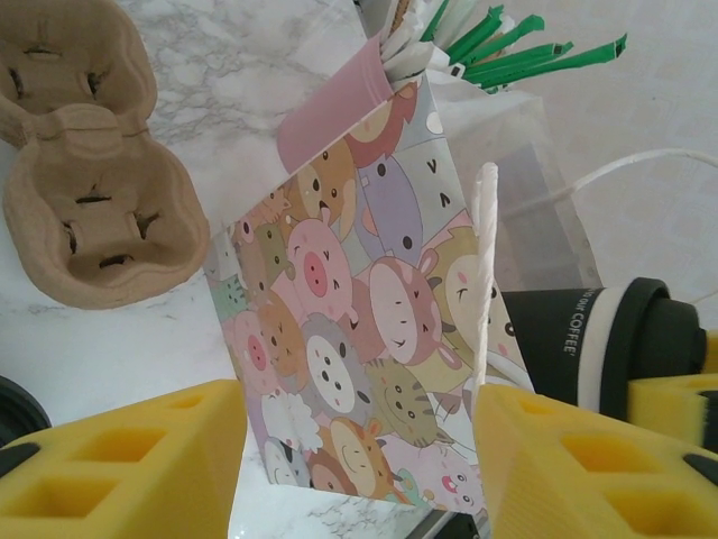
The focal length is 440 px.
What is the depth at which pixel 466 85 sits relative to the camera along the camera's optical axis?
20.6cm

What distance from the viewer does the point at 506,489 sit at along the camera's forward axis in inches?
3.02

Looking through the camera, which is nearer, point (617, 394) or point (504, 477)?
point (504, 477)

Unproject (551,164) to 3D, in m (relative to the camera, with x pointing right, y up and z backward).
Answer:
(0.117, 0.062, -0.264)

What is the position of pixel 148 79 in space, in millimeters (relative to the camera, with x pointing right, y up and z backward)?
(-147, 132, -306)

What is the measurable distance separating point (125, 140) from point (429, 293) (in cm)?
22.8

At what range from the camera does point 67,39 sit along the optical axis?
303mm

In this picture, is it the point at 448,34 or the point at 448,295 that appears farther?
the point at 448,34

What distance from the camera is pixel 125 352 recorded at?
1.053 ft

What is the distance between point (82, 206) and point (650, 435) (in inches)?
13.05

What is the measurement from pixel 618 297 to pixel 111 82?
346 millimetres

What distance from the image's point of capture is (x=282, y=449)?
1.130 ft

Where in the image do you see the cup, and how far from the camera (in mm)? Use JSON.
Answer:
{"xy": [583, 343], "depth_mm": 178}

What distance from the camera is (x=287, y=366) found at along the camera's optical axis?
307mm

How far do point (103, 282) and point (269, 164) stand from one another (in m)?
0.236

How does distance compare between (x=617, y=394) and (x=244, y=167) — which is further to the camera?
(x=244, y=167)

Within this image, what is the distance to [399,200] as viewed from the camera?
20.1 centimetres

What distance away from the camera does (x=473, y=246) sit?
0.177 meters
